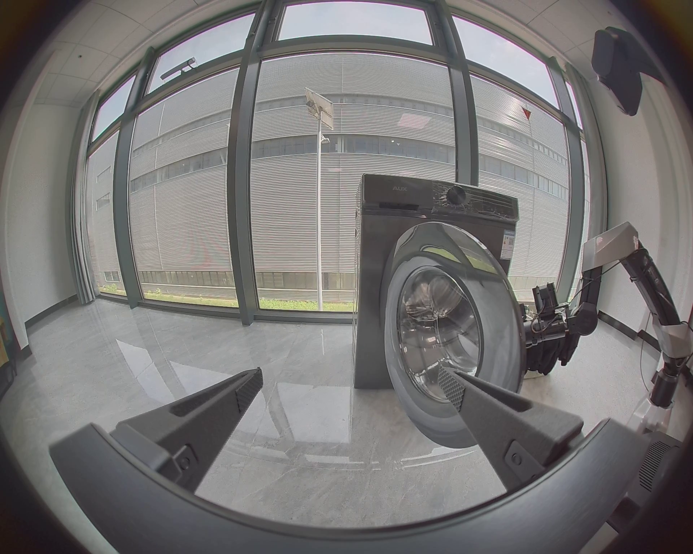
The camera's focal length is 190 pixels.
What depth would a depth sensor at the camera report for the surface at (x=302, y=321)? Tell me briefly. The surface at (x=302, y=321) sits about 130.6 centimeters away.
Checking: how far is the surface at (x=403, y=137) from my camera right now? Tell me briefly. Somewhere near 100.8 centimeters.
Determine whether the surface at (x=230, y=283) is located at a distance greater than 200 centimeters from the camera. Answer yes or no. No.
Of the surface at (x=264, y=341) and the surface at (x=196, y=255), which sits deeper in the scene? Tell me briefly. I'd go with the surface at (x=196, y=255).
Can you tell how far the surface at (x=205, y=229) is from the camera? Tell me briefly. I'd say 117.7 centimeters.
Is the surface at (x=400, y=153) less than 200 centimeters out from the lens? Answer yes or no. Yes.
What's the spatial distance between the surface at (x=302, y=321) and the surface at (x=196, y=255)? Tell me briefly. About 99.4 centimeters.
